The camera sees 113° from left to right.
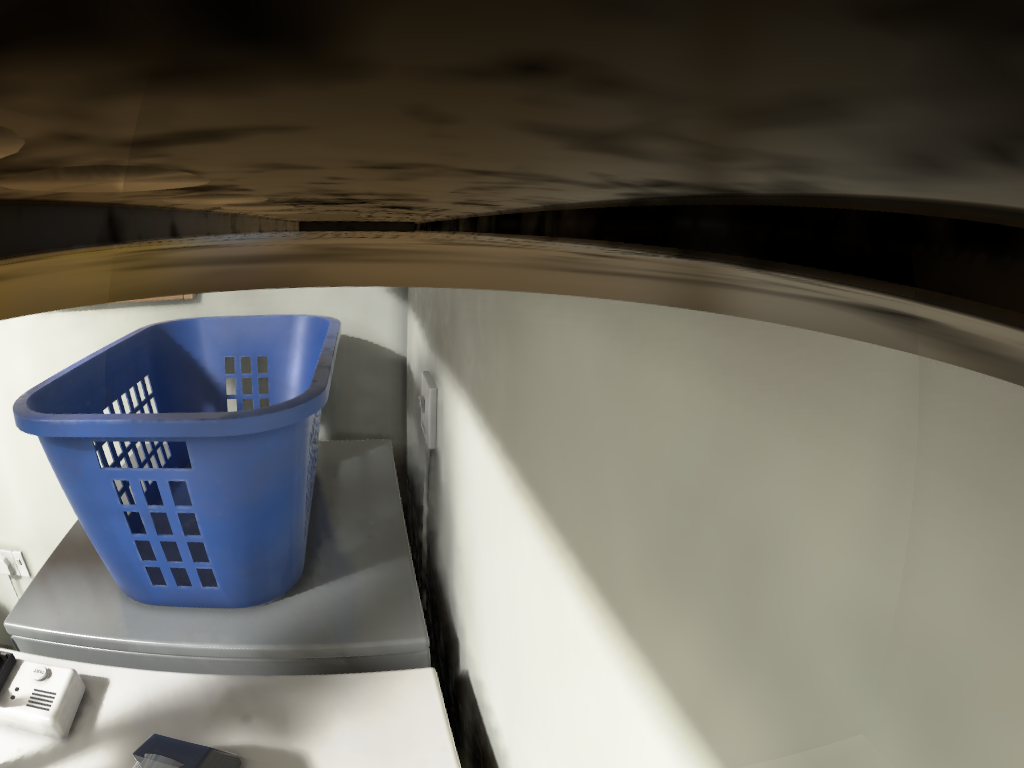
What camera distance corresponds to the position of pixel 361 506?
2.631 ft

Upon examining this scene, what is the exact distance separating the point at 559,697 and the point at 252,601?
17.47 inches

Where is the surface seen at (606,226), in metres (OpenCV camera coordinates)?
(0.038, -0.064, 0.202)

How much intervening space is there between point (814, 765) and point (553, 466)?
0.634ft

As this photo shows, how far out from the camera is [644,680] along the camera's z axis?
172 millimetres

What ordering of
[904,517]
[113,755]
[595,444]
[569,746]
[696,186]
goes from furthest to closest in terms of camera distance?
1. [113,755]
2. [569,746]
3. [595,444]
4. [696,186]
5. [904,517]

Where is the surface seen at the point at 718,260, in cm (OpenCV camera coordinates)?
(5.8, -3.5, 13.5)

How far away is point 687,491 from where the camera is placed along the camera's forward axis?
0.15 meters

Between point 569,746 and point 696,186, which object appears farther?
point 569,746

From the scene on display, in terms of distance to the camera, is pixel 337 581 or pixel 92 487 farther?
pixel 337 581

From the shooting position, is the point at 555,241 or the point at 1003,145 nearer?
the point at 1003,145

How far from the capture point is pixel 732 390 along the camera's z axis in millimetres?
133

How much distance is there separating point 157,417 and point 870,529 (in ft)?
1.66

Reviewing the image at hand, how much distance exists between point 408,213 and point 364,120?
0.45m

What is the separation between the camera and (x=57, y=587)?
1.533ft

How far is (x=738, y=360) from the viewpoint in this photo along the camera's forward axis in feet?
0.43

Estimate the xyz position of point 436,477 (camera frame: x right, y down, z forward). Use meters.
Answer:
(-0.103, 0.128, 0.697)

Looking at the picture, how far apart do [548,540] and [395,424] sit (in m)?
0.91

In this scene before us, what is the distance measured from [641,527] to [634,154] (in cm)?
13.4

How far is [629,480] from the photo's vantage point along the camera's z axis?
0.19 m

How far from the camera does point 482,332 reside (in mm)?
414

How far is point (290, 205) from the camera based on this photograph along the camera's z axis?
0.32 m

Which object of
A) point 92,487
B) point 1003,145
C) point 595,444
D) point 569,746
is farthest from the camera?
point 92,487
